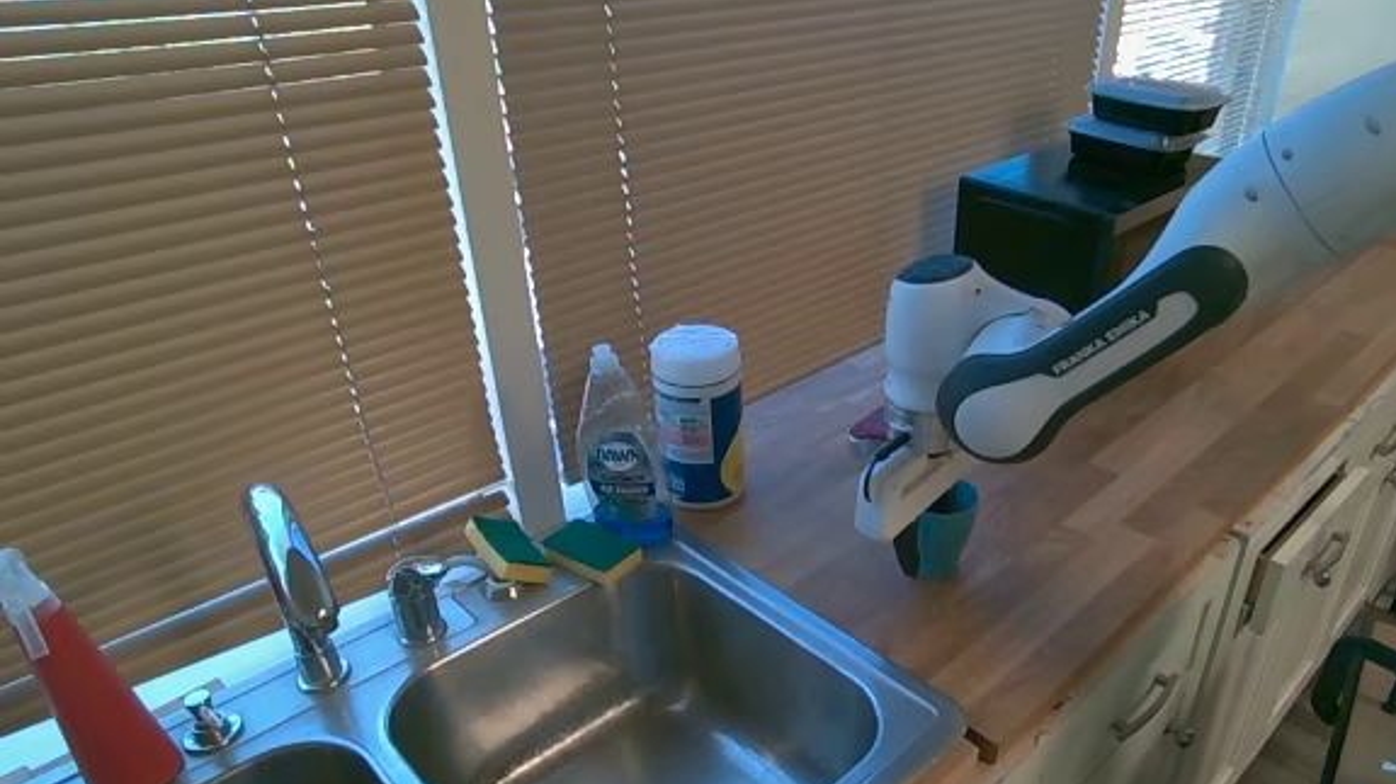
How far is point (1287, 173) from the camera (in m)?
0.671
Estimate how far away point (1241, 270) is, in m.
0.693
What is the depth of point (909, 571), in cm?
104.1
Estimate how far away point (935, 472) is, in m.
0.975
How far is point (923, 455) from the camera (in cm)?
94.4
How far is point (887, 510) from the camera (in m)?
0.926
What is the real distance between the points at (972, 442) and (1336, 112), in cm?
34.1
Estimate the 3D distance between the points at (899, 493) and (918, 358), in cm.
13.5
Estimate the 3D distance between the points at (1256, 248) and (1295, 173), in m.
0.054
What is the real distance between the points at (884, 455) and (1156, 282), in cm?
29.9
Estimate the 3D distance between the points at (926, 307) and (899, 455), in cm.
15.3
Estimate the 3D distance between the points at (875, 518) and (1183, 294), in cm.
35.4
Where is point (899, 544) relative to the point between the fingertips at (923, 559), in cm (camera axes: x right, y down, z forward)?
-3.2, -2.1, -4.6
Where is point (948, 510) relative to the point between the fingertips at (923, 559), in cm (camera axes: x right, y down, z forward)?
2.2, -5.5, -2.4
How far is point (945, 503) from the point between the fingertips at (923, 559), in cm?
7.1
